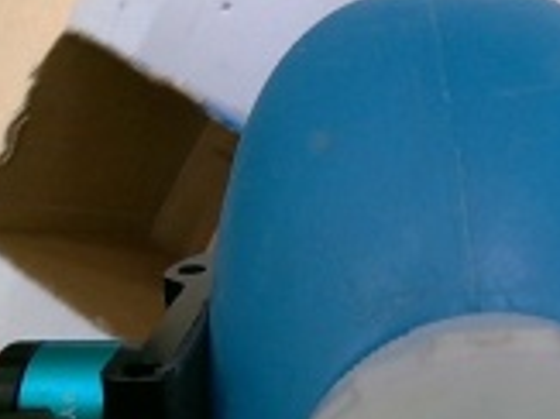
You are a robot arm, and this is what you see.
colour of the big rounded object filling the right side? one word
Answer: Blue
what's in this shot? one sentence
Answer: A close-up of a big rounded blue object with a whitish part at the bottom, next to a brown cardboard piece and some black and teal hardware at the lower left.
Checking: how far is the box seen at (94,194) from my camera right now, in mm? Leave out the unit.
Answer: 410
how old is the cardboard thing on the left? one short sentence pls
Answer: I can't tell its age from the photo.
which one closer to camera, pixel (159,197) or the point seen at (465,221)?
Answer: point seen at (465,221)
